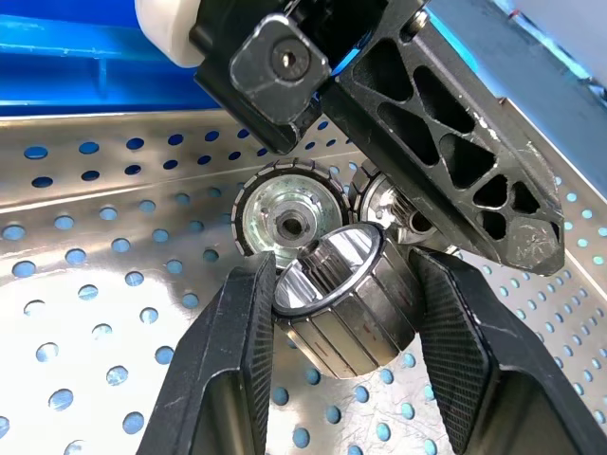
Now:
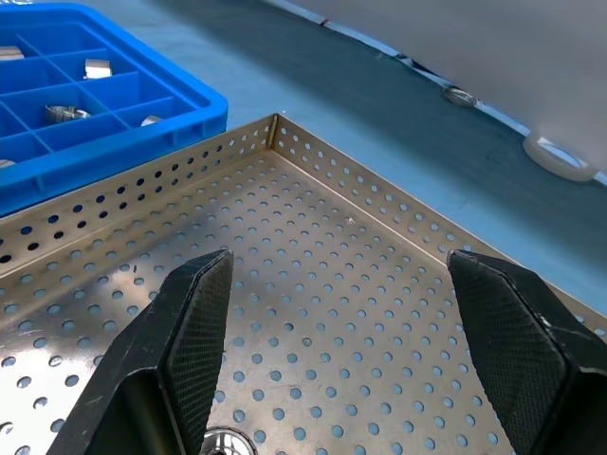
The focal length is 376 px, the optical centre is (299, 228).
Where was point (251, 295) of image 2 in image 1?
hidden
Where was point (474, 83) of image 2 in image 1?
out of view
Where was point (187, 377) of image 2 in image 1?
on the gripper
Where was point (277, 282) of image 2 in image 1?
hidden
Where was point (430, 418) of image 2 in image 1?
out of view
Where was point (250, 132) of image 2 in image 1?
hidden
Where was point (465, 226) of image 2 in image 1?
out of view
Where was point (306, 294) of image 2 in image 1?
hidden
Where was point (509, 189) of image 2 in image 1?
out of view
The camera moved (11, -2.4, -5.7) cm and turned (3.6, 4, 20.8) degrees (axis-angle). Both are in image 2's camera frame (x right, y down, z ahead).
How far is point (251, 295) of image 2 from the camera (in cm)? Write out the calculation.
In image 1: hidden, so can't triangulate
Estimated depth ≈ 24.5 cm
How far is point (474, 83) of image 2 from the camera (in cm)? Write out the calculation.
In image 1: out of view, so can't triangulate
Estimated depth ≈ 55.0 cm
